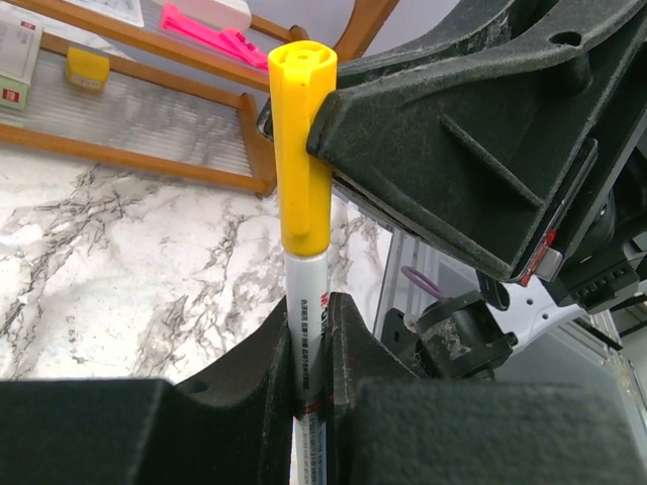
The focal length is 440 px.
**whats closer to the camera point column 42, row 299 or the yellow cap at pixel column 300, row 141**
The yellow cap at pixel column 300, row 141.

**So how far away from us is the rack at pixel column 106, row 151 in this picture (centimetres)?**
Roughly 45.9 centimetres.

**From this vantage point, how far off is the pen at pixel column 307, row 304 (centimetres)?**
Roughly 10.2 centimetres.

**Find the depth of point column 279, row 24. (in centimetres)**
Roughly 58.4 centimetres.

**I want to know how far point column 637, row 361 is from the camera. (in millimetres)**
Roughly 2337 millimetres.

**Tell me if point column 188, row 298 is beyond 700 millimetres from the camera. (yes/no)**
No.

